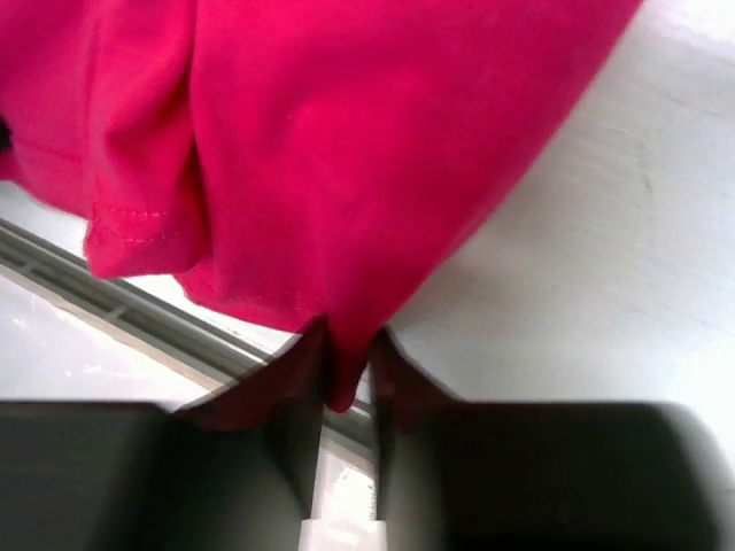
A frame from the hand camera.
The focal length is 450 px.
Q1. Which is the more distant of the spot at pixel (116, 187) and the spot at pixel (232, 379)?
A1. The spot at pixel (232, 379), I'd say.

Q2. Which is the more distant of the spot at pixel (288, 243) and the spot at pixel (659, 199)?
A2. The spot at pixel (288, 243), I'd say.

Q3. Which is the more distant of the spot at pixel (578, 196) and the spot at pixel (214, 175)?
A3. The spot at pixel (214, 175), I'd say.

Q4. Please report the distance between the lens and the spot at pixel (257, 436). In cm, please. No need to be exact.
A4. The depth is 5 cm.

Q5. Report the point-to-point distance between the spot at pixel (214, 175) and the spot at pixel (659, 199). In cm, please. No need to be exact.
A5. Straight line: 11 cm.

